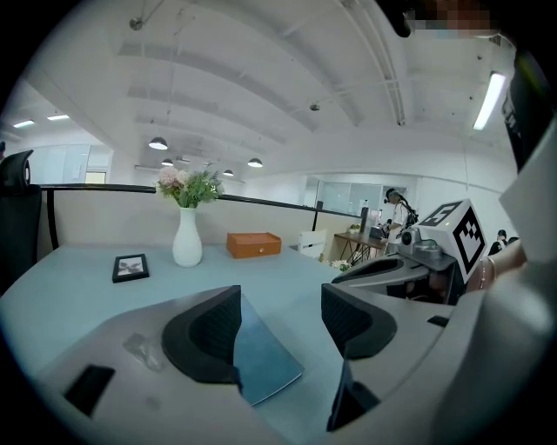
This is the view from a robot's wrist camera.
Prompt: Is it the spot at pixel (192, 120) or the spot at pixel (225, 130) that's farther from the camera?
Response: the spot at pixel (225, 130)

Prompt: How much distance lies between the spot at pixel (307, 131) and the spot at pixel (295, 117), point to point? Give it in centimetres.
Response: 79 cm

Prompt: Work out which of the spot at pixel (295, 117) and the spot at pixel (307, 131) is closer to the camera.
Response: the spot at pixel (295, 117)

